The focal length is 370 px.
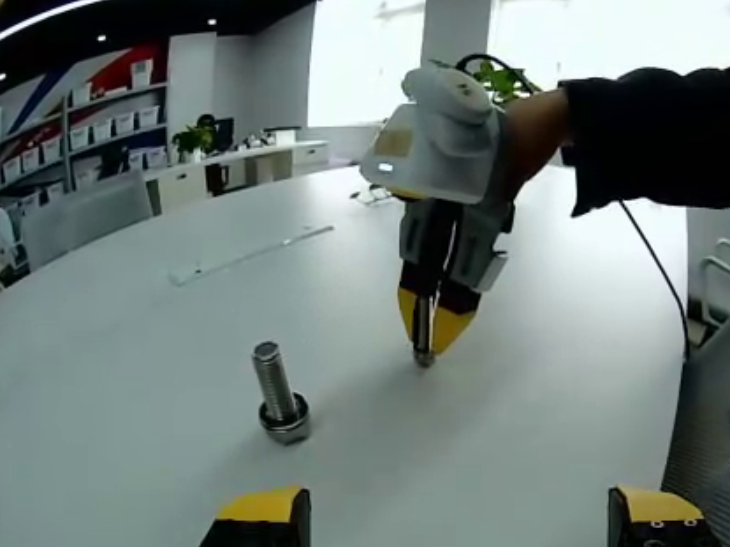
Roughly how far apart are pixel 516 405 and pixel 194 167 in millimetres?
2882

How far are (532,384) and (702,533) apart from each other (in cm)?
22.1

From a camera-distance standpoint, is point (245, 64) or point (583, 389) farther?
point (245, 64)

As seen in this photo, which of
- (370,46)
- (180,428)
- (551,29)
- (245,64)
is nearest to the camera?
(180,428)

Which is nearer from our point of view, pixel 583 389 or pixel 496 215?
pixel 496 215

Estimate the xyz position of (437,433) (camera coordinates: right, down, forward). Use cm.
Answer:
(4.5, 10.5, 22.5)

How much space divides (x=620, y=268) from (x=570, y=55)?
91.77 inches

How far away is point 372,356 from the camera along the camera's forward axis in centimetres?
31.1

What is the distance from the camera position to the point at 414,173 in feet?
0.609

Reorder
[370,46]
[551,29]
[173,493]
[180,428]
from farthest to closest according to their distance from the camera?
1. [370,46]
2. [551,29]
3. [180,428]
4. [173,493]

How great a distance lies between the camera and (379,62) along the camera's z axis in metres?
3.292

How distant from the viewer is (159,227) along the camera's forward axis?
0.834 m

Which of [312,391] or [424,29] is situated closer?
[312,391]

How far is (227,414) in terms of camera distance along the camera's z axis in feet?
0.835

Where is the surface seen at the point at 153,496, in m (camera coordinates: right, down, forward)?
(-0.148, 0.132, 0.183)

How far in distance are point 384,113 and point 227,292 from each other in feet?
11.088

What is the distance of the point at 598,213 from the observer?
2.612 ft

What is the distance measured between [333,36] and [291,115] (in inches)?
46.43

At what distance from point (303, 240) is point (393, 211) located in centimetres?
21.9

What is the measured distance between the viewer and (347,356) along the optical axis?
1.028 ft

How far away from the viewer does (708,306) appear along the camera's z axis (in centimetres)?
92.7

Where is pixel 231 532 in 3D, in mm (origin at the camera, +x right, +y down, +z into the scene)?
(-36, 59, 70)

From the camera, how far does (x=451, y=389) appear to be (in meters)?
0.264
